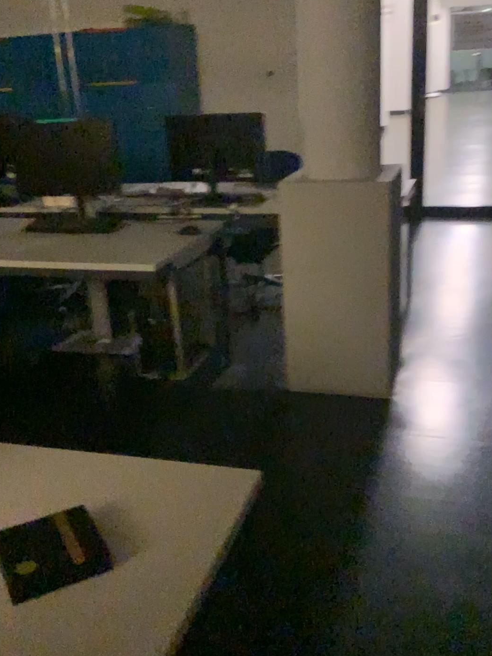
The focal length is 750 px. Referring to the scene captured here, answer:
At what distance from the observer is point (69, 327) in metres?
4.36

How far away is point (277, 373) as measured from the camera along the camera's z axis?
363cm

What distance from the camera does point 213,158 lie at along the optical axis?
395cm

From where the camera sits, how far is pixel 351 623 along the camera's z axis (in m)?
2.04

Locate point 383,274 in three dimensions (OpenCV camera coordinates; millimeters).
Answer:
(568, -222, 3129)

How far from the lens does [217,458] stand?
2.92 metres

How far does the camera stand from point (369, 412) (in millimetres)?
3238

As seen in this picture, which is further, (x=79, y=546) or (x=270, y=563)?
(x=270, y=563)

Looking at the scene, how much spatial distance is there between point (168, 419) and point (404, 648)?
1.56m

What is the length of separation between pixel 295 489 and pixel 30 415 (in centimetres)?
135

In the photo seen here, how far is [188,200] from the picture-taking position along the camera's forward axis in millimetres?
3980

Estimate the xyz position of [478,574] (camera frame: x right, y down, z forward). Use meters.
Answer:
(0.67, 0.71, 2.21)

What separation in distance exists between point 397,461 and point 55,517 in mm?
1807

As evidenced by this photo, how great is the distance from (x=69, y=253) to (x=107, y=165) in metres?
0.60

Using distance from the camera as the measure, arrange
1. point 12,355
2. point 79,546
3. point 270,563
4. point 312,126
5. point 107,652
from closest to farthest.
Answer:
point 107,652, point 79,546, point 270,563, point 312,126, point 12,355

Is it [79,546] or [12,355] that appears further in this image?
[12,355]

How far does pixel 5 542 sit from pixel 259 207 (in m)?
2.89

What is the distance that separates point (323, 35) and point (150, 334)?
1.45 metres

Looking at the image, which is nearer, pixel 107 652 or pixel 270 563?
pixel 107 652

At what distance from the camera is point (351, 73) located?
306 cm

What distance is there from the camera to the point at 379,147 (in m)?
3.23

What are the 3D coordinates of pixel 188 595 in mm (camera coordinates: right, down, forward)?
(-83, 388, 1106)

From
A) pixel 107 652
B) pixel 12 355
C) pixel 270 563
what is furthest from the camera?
pixel 12 355
